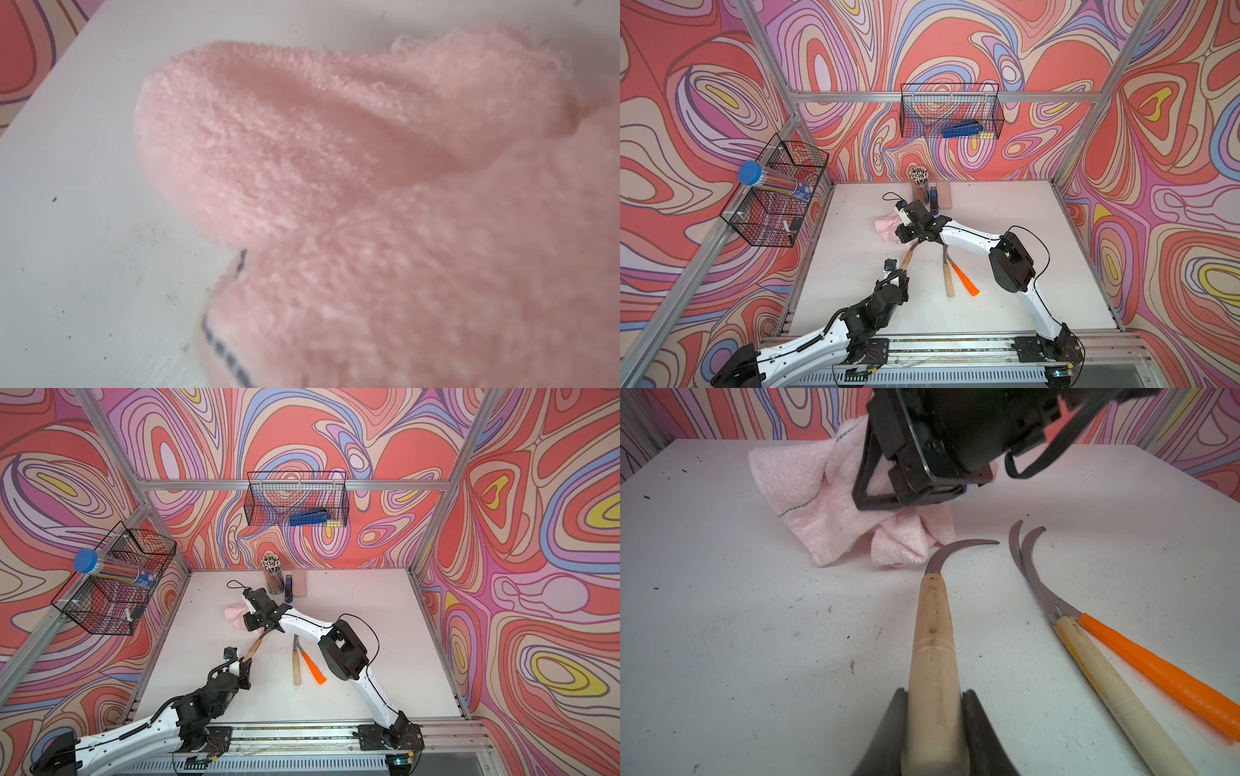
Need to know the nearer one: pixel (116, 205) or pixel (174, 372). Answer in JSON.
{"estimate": "pixel (174, 372)"}
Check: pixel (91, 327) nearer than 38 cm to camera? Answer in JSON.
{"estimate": true}
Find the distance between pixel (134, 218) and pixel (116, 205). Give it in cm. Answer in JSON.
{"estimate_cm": 2.1}
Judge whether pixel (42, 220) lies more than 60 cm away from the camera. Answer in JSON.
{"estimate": false}
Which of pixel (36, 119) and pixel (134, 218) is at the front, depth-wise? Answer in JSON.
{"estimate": "pixel (134, 218)"}
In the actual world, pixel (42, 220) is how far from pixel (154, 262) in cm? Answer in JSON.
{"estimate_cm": 12.2}
